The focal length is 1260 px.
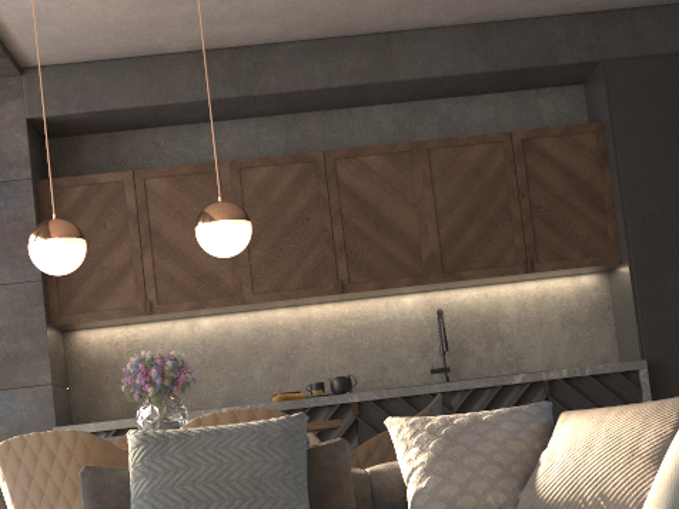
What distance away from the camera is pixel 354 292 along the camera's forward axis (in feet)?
24.5

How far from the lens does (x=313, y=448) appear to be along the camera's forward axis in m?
3.63

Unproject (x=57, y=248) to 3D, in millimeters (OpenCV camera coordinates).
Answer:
(-1159, -20, 5225)

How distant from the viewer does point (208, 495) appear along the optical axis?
11.1 ft

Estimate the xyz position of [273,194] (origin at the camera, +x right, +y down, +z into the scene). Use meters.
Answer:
(-0.39, -0.35, 7.52)

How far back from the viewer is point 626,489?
3.21 m

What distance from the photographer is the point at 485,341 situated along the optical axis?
7.77 metres

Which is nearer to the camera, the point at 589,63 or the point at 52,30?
the point at 52,30

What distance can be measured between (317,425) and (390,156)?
303cm

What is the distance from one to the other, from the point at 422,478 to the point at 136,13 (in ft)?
13.1

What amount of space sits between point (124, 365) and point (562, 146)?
9.74 feet

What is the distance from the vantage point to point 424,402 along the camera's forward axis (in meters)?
7.14

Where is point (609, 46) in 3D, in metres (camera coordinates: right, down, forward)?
(1.61, -1.23, 7.57)

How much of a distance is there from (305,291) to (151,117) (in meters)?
1.42

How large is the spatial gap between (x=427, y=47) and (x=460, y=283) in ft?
4.60

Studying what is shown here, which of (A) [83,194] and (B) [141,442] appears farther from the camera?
(A) [83,194]

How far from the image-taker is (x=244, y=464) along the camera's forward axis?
3.45 metres

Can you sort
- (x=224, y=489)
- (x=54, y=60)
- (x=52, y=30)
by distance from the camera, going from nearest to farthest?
(x=224, y=489), (x=52, y=30), (x=54, y=60)

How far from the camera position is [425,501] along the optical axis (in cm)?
348

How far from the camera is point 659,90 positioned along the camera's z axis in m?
7.52

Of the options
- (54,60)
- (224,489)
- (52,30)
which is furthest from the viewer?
(54,60)

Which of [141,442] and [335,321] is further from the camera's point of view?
[335,321]

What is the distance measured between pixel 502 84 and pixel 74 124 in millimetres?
2611
